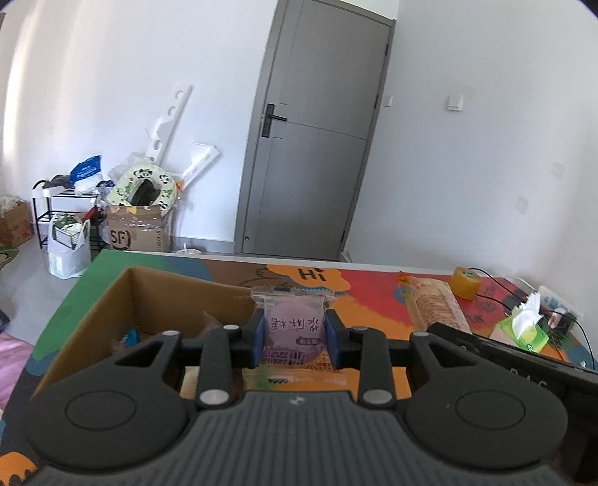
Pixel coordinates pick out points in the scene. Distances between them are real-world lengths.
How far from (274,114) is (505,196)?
56.85 inches

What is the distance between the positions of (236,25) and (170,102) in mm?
666

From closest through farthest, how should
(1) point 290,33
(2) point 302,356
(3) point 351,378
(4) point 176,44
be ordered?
(2) point 302,356 → (3) point 351,378 → (4) point 176,44 → (1) point 290,33

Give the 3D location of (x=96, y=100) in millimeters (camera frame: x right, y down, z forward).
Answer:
(-1360, -1015, 1309)

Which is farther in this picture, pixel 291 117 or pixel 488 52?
pixel 291 117

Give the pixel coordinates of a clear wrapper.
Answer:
(293, 325)

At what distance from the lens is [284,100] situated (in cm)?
164.4

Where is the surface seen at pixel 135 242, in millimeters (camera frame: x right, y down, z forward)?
(-992, -47, 1513)

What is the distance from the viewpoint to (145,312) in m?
0.288

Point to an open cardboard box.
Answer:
[123,299]

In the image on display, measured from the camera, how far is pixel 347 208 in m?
2.102

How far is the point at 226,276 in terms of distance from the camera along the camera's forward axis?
1.590ft

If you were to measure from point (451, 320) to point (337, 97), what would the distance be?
188.9 centimetres

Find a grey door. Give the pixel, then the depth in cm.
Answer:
(317, 161), 188.6 cm

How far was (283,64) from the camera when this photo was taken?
1.526 meters

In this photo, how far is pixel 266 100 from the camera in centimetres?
162.1

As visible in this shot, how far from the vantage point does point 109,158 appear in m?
1.520

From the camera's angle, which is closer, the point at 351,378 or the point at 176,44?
the point at 351,378

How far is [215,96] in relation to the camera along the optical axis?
1.532 meters

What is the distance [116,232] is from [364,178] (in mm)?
1744
